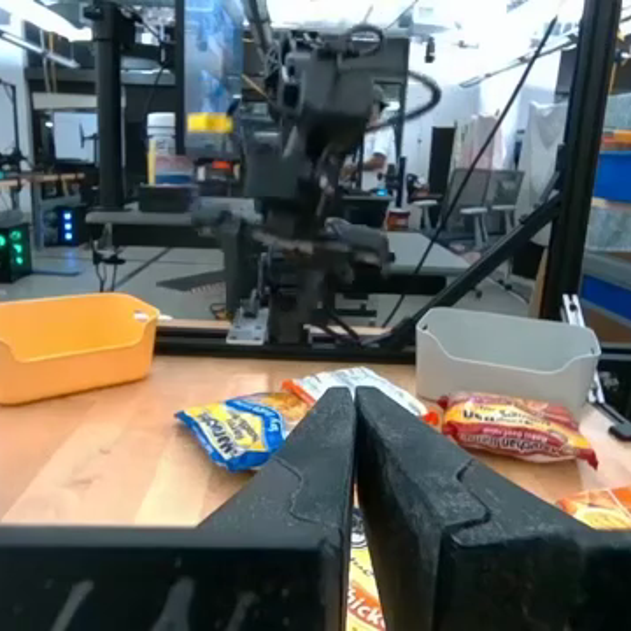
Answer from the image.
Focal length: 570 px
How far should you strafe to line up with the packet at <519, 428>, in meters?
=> 0.184 m right
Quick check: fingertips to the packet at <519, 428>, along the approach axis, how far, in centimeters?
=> 34.7 cm
